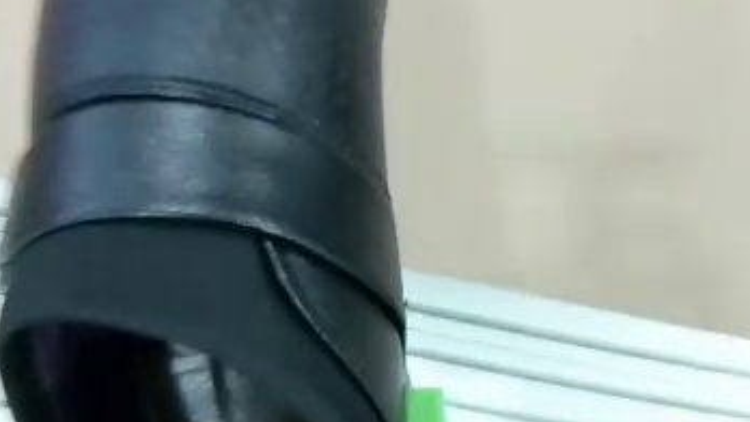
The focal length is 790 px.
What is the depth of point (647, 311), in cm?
37.5
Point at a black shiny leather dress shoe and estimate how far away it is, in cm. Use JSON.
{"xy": [203, 311], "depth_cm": 10.2}
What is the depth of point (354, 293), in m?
0.117
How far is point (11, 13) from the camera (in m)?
0.382
